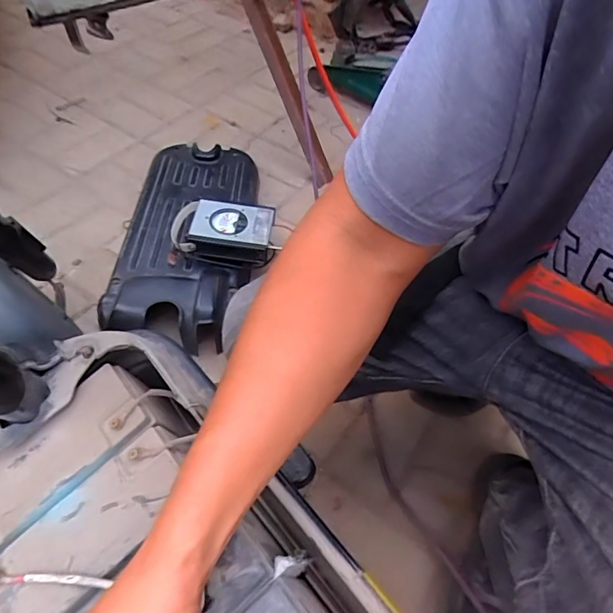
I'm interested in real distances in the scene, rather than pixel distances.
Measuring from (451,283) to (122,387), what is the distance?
315 mm

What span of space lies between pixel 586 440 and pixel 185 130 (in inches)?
40.74

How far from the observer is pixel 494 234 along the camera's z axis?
0.989 feet

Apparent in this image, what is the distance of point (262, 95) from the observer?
123.6 cm

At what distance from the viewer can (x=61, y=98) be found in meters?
1.113

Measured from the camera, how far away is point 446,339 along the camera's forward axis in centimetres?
43.6

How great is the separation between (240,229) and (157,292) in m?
0.179

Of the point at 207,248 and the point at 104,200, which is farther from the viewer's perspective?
the point at 104,200

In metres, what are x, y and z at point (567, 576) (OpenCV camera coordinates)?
(0.164, 0.170, 0.288)

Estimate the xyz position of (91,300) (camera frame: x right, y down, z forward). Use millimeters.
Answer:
(-386, -11, 822)

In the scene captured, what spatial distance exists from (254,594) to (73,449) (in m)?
0.189

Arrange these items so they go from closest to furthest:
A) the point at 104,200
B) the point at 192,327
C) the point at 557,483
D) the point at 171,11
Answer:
the point at 557,483, the point at 192,327, the point at 104,200, the point at 171,11

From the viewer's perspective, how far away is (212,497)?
10.50 inches

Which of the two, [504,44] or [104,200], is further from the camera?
[104,200]

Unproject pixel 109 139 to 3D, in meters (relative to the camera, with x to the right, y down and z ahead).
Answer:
(-0.448, -0.382, 1.045)

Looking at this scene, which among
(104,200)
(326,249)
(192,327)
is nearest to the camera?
(326,249)

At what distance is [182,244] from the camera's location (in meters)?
0.798

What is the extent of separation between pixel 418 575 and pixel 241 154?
0.874 meters

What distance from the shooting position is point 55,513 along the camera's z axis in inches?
14.15

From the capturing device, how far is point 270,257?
82.2 cm

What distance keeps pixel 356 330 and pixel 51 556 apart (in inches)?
11.19

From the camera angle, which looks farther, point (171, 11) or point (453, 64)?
point (171, 11)

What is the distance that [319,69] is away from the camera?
104.6 cm
